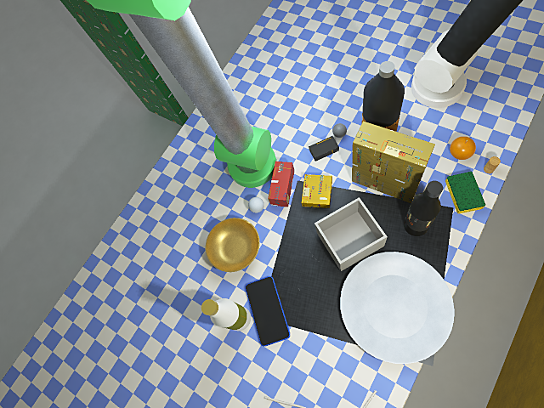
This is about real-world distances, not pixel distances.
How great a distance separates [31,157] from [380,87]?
2.094 metres

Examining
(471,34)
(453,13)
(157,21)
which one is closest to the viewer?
(157,21)

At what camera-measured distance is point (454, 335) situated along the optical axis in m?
1.478

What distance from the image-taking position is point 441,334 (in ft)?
2.802

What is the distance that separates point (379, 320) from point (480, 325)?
81.4 cm

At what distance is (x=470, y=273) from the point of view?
5.077ft

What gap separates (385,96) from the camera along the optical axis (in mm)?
825

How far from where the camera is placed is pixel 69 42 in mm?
2486

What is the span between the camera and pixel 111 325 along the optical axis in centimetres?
101.8

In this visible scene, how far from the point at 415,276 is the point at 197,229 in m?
0.577

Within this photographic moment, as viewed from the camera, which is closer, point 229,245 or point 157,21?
point 157,21

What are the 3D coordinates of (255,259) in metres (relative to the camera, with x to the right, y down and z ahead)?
(-0.043, 0.145, 1.012)

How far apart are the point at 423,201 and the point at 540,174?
3.860ft

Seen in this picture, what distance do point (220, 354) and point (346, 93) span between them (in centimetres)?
80.4

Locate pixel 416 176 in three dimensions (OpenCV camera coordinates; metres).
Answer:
(0.318, -0.061, 0.855)

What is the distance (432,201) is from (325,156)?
36.8 cm

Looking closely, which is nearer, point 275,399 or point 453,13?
point 275,399

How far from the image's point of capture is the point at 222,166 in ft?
3.723

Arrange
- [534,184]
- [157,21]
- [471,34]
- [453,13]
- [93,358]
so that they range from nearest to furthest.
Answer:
[157,21] < [471,34] < [93,358] < [453,13] < [534,184]

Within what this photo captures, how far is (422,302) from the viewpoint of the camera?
897 millimetres

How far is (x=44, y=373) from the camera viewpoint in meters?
1.003

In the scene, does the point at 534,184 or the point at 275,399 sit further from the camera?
the point at 534,184

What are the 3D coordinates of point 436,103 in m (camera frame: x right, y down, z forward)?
(0.448, -0.274, 1.055)
